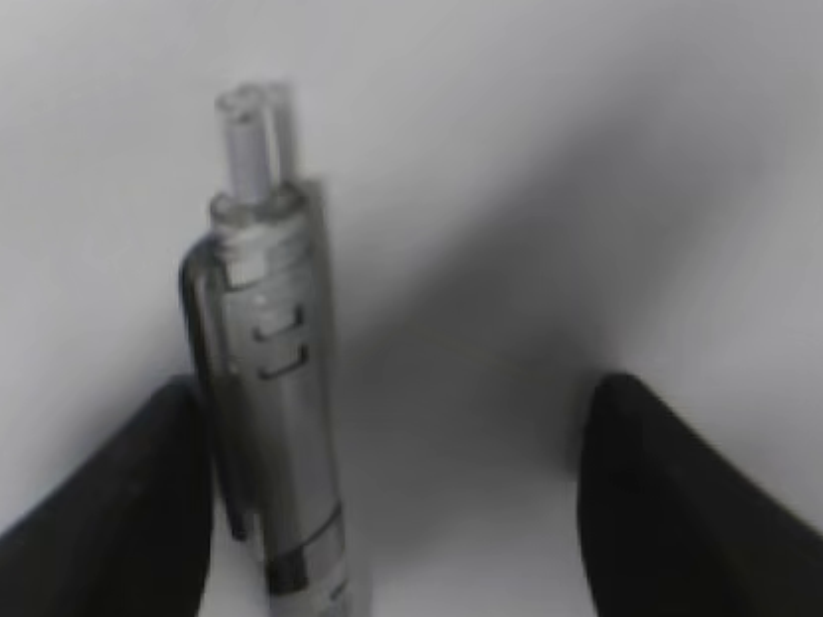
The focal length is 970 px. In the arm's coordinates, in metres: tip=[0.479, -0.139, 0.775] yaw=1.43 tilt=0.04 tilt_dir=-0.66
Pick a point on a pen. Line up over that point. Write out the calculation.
Pen: at (278, 473)
Spot straight below the gripper: (399, 446)
Gap right in the image ≈ -0.014 m
Gap up in the image ≈ 0.004 m
Image right, in the arm's axes = (cos(yaw), sin(yaw)) = (cos(1.43), sin(1.43)) = (0.140, 0.990)
Image up, in the arm's axes = (-sin(yaw), cos(yaw)) = (-0.990, 0.140)
Move = gap right · image right + gap up · image up = -0.014 · (0.140, 0.990) + 0.004 · (-0.990, 0.140) = (-0.006, -0.013) m
Target = tip + move = (0.479, -0.139) + (-0.006, -0.013) = (0.473, -0.152) m
Distance to move = √((-0.006)² + (-0.013)²) = 0.014 m
Lined up already (within 0.02 m)? 0.014 < 0.02, so yes
